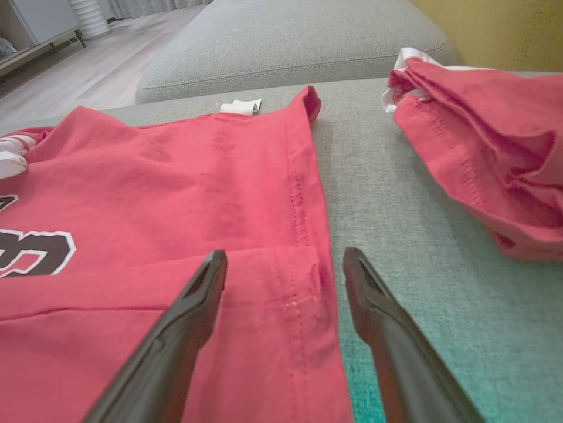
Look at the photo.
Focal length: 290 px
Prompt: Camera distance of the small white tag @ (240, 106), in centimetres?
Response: 24.2

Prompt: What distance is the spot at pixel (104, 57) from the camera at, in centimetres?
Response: 210.1

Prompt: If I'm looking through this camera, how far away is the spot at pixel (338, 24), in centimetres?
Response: 48.6

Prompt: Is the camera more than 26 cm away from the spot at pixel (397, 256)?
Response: No.

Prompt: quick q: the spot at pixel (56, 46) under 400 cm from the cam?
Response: Yes.

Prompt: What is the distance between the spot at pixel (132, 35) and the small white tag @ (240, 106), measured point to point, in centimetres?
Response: 294.5

